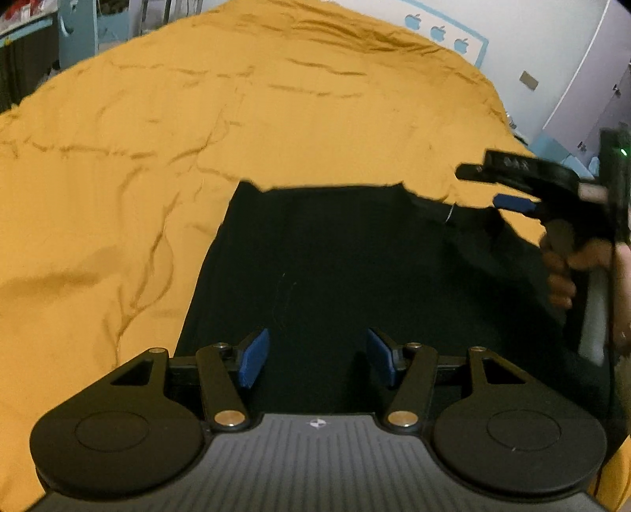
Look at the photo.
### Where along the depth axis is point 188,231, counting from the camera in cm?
22.2

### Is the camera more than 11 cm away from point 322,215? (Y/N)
Y

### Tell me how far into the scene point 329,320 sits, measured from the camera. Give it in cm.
19.0

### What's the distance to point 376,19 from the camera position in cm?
113.8

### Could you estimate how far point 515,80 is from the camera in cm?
145.1

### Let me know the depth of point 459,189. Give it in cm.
40.9

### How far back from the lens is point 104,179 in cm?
21.7

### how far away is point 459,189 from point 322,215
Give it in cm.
27.0

